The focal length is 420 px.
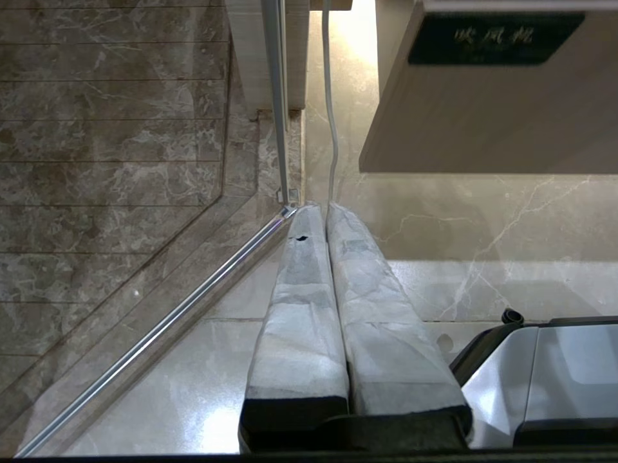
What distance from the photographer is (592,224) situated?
0.696 m

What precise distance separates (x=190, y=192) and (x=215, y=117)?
13.7 cm

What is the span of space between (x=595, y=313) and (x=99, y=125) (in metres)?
0.844

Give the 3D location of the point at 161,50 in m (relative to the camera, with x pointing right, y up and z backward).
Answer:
(-0.259, 0.316, -0.717)

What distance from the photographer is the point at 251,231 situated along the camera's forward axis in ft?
2.077

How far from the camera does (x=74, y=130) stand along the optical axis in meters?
0.671

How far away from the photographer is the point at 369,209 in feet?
2.235

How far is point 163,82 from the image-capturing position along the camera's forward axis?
0.702m

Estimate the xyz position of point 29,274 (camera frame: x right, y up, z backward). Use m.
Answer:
(-0.421, -0.065, -0.603)

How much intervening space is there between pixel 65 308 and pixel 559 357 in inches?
24.71

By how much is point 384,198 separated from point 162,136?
377 millimetres

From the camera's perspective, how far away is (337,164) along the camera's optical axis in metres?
0.696

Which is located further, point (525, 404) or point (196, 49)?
point (196, 49)

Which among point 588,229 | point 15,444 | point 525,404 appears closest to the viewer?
point 525,404

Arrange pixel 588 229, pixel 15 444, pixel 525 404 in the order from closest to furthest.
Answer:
pixel 525 404 → pixel 15 444 → pixel 588 229

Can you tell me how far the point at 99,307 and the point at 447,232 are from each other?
0.547 m

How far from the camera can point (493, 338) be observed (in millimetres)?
418

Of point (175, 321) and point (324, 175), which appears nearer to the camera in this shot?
point (175, 321)

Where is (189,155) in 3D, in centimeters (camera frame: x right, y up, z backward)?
(-19.6, 12.4, -67.2)

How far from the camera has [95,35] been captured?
2.365ft

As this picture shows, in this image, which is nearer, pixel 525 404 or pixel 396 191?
pixel 525 404

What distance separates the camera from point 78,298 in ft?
1.970

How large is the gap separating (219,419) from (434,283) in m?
0.380
